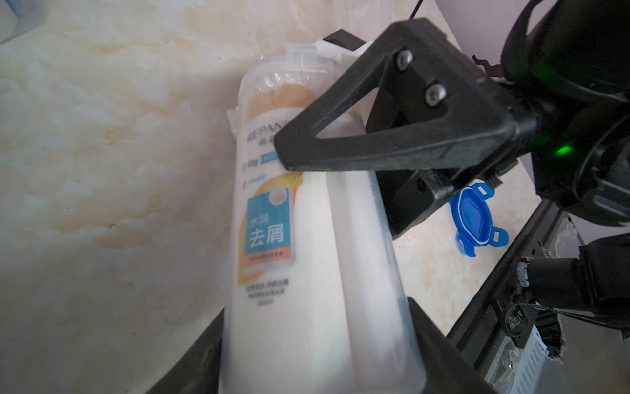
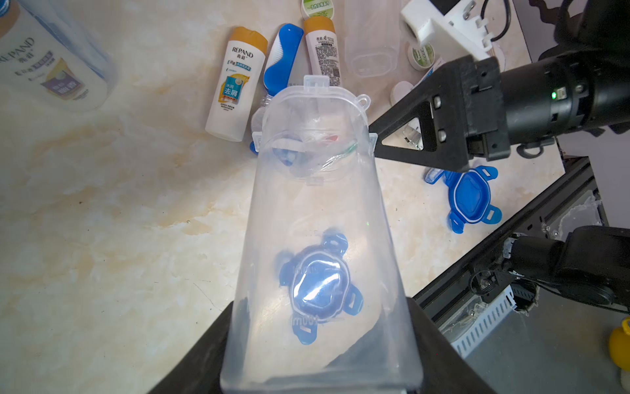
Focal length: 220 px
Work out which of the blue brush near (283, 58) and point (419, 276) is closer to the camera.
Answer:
The blue brush near (283, 58)
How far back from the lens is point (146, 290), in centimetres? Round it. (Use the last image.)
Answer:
23 centimeters
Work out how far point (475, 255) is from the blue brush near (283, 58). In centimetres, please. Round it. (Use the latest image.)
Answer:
42 centimeters
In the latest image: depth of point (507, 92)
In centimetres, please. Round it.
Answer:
16 centimeters
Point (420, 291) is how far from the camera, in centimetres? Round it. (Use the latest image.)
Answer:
34 centimeters
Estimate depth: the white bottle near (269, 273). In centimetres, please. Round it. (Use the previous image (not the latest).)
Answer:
7 centimeters
